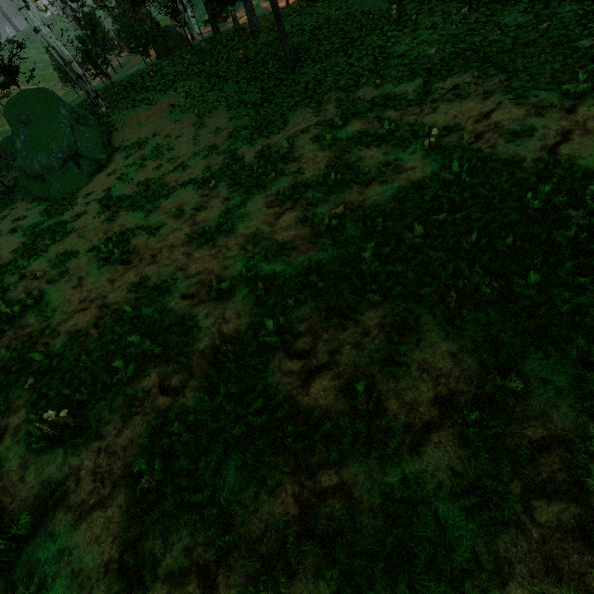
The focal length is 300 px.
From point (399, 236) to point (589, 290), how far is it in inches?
147

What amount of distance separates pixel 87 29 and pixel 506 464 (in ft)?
195

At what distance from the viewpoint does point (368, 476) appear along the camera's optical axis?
174 inches

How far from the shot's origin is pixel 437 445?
441 cm

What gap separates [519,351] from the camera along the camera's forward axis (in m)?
4.91

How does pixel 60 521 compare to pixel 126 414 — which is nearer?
pixel 60 521

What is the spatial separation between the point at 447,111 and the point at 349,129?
11.9 ft

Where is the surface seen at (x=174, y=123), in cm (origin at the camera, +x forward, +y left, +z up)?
(1942, 804, 1132)

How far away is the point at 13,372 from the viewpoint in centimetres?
851

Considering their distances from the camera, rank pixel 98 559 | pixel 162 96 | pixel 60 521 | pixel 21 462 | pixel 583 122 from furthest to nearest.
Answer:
pixel 162 96, pixel 583 122, pixel 21 462, pixel 60 521, pixel 98 559

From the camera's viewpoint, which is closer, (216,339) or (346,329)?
(346,329)

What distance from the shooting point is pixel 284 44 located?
56.0 feet

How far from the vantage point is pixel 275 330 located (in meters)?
6.51

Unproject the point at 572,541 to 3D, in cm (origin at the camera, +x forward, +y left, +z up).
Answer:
(340, -315, -280)

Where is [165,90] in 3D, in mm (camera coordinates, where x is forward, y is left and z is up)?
(20641, 9127, 14352)

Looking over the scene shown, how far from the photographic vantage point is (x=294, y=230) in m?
9.09

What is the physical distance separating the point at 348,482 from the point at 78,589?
14.7ft

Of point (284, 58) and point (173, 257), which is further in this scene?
point (284, 58)

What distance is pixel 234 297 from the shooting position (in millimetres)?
8008

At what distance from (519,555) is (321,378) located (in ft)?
11.2

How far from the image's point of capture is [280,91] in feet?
55.9

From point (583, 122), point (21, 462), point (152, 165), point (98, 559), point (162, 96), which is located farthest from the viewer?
point (162, 96)

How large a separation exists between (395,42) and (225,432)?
66.5 ft
